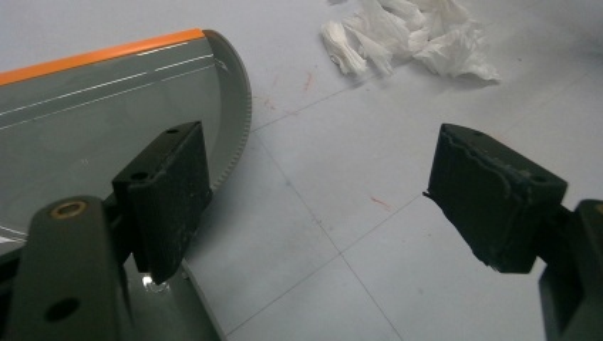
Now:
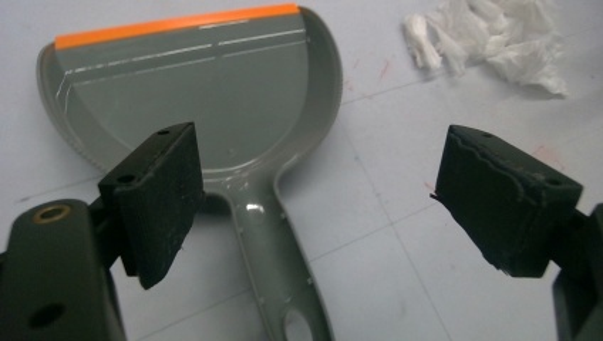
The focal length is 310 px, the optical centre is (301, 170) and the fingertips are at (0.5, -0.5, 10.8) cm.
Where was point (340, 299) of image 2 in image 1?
out of view
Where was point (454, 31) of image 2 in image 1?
[373, 33]
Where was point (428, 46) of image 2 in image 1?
[350, 50]
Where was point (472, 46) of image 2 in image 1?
[395, 44]
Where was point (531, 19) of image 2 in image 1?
[446, 10]
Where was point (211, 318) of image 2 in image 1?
out of view
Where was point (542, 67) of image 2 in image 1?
[468, 55]
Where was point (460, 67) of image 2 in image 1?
[386, 67]
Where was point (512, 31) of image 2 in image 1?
[432, 25]
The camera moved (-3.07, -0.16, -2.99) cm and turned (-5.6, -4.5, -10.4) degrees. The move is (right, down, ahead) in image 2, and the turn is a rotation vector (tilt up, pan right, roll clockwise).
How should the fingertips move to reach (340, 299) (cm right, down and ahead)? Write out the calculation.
Same point in image 1: out of view, so can't triangulate
Estimated depth ≈ 17.5 cm
Right of the camera = (x - centre x) · depth / focal length = (340 - 301) · 17.5 / 310 = 2.2 cm
Down from the camera = (y - centre y) · depth / focal length = (299 - 170) · 17.5 / 310 = 7.3 cm
From the fingertips = (right, down, depth) - fingertips = (2.2, 7.3, 17.5) - (0.5, -0.5, 10.8) = (1.7, 7.8, 6.7) cm
Would closing now pinch that exact spot? no
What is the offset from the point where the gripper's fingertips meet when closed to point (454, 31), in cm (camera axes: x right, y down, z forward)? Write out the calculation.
Same point in image 1: (373, 33)
Lens distortion: small
With the camera's turn undone = (373, 33) rotated by (5.6, 4.5, 10.4) degrees = (432, 10)
Disparity in x = 432 - 454 = -22 px
Pixels from centre = 432 - 301 = 131 px
Depth = (focal length · move right - pixels from centre · move ahead) / disparity = (310 · (-3.07) - 131 · (-2.99)) / (-22) = (-951.7 - (-391.69)) / (-22) = -560.01 / (-22) = 25.5 cm
Right of the camera ≈ 12.7 cm
Down from the camera ≈ -11.6 cm
From the fingertips = (right, down, depth) - fingertips = (12.7, -11.6, 25.5) - (0.5, -0.5, 10.8) = (12.2, -11.1, 14.7) cm
Would closing now pinch that exact spot? no
